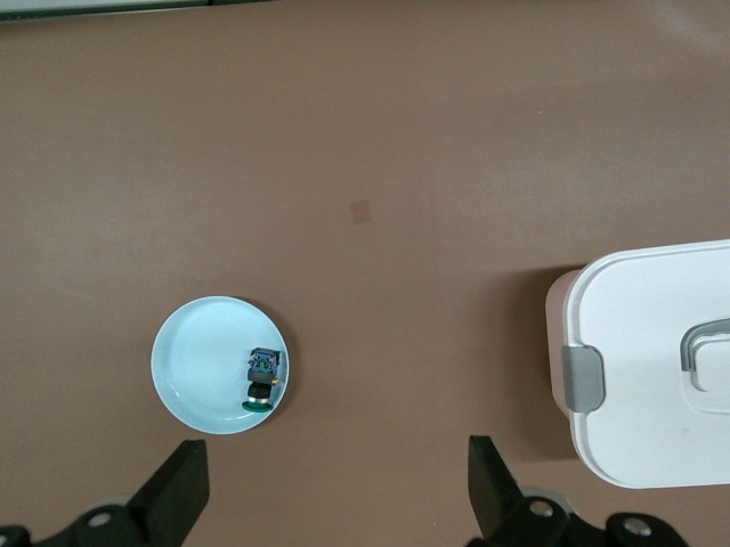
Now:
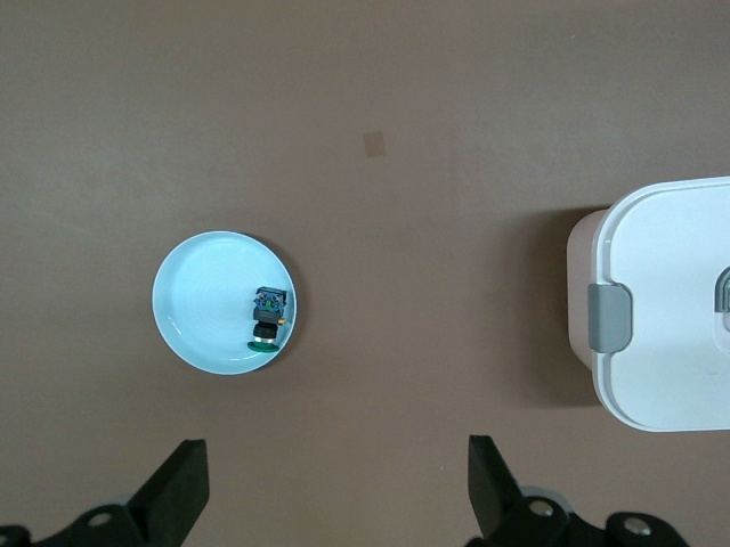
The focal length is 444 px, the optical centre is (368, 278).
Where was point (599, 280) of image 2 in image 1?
[570, 342]
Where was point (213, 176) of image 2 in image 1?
[210, 244]
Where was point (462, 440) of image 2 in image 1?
[454, 495]
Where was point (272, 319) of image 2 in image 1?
[265, 380]
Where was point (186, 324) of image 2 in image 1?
[183, 385]
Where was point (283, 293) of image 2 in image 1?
[276, 354]
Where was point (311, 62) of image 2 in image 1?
[301, 139]
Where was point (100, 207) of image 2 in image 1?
[104, 275]
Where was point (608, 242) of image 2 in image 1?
[577, 306]
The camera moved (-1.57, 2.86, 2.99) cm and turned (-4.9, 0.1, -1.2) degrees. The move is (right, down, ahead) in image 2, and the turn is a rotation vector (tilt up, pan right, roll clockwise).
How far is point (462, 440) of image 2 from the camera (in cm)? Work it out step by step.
In image 1: (454, 495)
Lens distortion: small
Corrected for the turn = (454, 495) rotated by (4.9, -0.1, 1.2) degrees = (446, 451)
Parallax in x = 446 - 462 = -16 px
Pixels from centre = 446 - 368 = 78 px
Depth = (focal length * move right - pixels from centre * move ahead) / parallax = (444 * (-1.57) - 78 * 2.99) / (-16) = (-697.08 - 233.22) / (-16) = -930.3 / (-16) = 58.1 cm
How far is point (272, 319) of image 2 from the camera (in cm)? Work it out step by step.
In image 1: (265, 380)
Lens distortion: small
Corrected for the turn = (265, 380) rotated by (4.9, -0.1, 1.2) degrees = (264, 339)
Parallax in y = 339 - 319 = 20 px
Pixels from centre = 339 - 278 = 61 px
Depth = (focal length * move down - pixels from centre * move ahead) / parallax = (444 * 2.86 - 61 * 2.99) / 20 = (1269.84 - 182.39) / 20 = 1087.45 / 20 = 54.4 cm
